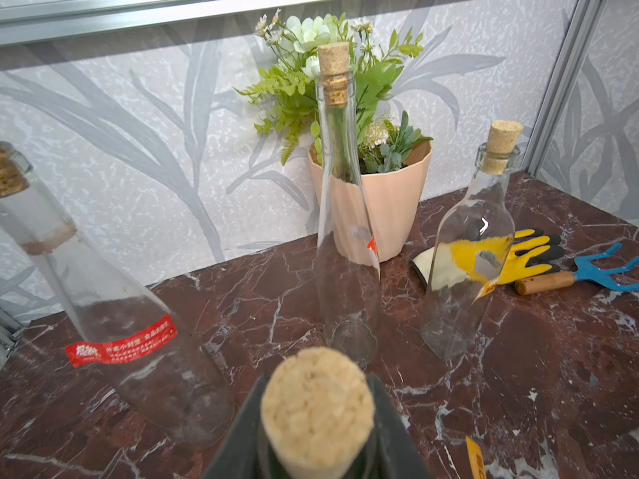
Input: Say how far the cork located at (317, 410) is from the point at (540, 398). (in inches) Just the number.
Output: 15.0
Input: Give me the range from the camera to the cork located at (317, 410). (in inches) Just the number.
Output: 2.6
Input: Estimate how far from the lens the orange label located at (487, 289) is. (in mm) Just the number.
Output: 285
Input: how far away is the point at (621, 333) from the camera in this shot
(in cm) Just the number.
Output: 35.7
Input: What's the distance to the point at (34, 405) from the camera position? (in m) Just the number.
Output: 0.375
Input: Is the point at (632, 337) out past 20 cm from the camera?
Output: yes
